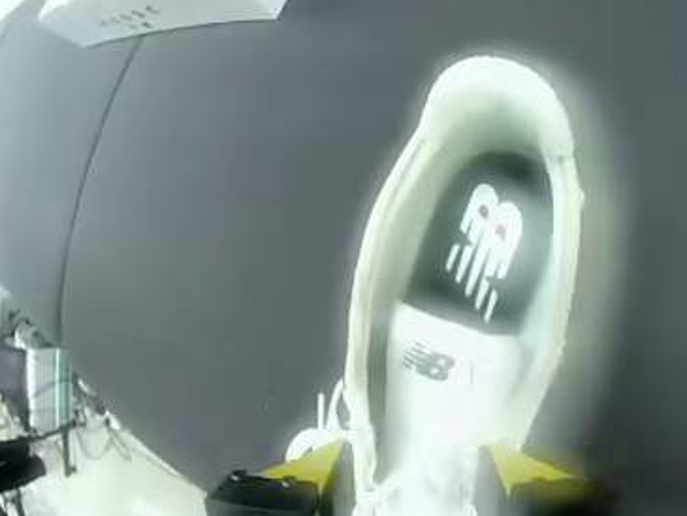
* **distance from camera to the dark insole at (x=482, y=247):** 17 centimetres
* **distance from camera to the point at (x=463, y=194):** 17 centimetres
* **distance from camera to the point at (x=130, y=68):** 37 centimetres
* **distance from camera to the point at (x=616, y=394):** 18 centimetres
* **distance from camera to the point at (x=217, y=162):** 29 centimetres
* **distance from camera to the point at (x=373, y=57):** 25 centimetres
